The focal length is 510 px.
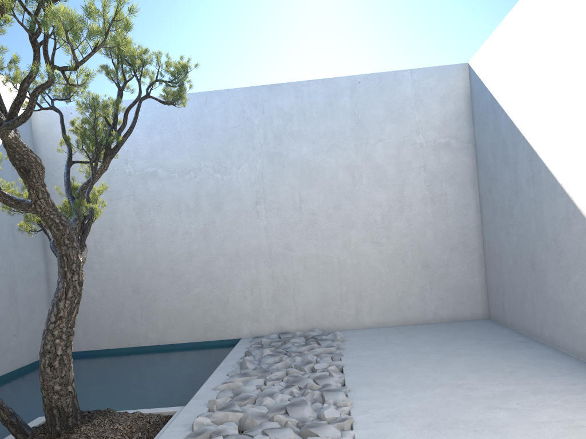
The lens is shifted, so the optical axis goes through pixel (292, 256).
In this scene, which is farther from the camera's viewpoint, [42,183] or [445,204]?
[445,204]

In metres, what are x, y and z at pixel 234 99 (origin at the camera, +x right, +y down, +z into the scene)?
(-0.64, -1.72, 5.55)

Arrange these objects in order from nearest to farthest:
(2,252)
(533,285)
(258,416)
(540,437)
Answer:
(540,437), (258,416), (533,285), (2,252)

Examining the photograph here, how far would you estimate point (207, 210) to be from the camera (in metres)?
5.60

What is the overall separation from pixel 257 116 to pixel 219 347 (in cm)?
255

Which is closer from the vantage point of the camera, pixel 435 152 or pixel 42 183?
pixel 42 183

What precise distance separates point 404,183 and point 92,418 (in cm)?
391

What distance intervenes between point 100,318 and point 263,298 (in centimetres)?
186

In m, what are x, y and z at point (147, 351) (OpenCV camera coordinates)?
(-1.61, 1.06, 5.62)

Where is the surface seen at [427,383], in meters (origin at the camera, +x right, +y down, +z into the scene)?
(0.88, 0.83, 3.32)

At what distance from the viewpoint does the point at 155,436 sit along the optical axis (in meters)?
2.81

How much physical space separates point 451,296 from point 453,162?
4.77 ft

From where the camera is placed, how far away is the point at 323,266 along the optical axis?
18.2 ft

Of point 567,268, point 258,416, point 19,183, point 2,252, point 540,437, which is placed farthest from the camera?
point 19,183

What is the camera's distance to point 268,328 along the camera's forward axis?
5.60 metres

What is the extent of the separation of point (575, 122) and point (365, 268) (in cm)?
264

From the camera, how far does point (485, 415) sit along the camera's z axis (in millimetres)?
2659

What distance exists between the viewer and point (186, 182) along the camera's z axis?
5.61 meters

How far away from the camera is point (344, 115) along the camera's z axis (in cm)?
549

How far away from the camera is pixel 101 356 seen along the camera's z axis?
5.53 meters

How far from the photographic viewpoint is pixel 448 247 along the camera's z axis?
547 cm

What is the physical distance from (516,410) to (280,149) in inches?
146

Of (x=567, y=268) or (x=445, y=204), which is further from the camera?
(x=445, y=204)
